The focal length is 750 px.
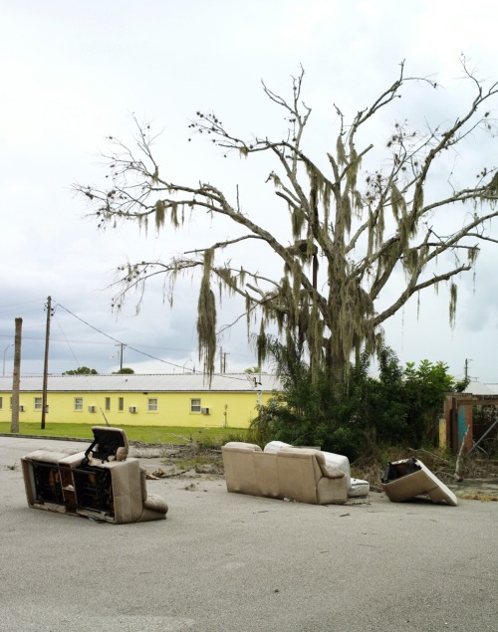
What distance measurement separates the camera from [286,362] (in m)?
21.7

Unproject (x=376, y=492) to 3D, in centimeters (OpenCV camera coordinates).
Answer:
(253, 348, 1483)

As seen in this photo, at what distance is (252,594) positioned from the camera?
6.20 m

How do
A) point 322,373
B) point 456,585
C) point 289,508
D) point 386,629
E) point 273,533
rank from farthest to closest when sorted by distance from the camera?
point 322,373 > point 289,508 > point 273,533 > point 456,585 > point 386,629

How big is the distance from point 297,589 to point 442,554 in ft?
7.33

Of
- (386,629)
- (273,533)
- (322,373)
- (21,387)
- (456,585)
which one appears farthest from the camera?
(21,387)

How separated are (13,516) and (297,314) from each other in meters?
12.2

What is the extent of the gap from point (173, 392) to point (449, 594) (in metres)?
40.5

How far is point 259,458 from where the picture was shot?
13156mm

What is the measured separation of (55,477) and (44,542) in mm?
2325

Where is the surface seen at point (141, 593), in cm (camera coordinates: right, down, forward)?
(-88, 229, 619)

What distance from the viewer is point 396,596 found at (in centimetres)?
613

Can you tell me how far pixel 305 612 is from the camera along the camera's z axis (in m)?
5.70

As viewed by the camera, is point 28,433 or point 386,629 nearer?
point 386,629

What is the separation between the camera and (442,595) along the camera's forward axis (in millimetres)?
6176

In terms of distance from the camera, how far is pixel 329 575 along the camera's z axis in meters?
6.88

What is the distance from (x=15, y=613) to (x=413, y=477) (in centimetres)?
853

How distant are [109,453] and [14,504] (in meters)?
2.49

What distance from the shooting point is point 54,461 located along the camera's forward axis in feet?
34.0

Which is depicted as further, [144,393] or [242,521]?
[144,393]

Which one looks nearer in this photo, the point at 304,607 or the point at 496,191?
the point at 304,607

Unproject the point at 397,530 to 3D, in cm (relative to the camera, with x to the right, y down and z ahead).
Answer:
(187, 270, 943)

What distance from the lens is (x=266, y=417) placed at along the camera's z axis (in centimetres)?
2081
